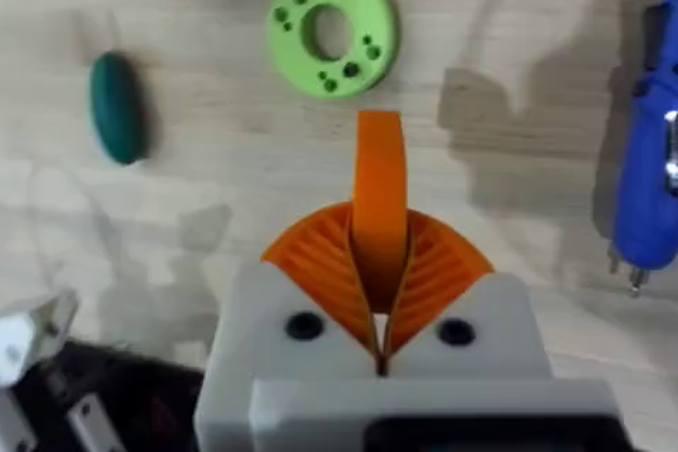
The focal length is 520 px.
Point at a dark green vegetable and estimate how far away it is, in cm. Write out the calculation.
Position in the image: (117, 98)
Opposite edges: (109, 53), (127, 164)
Size in pixels = sqrt((127 - 109)**2 + (164 - 53)**2) = 112 px
Real size ~ 8.8 cm
Depth = focal length * real size / size in pixels = 520 * 8.8 / 112 = 40.9 cm
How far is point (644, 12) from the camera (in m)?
0.288
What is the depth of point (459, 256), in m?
0.153
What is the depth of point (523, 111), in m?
0.342
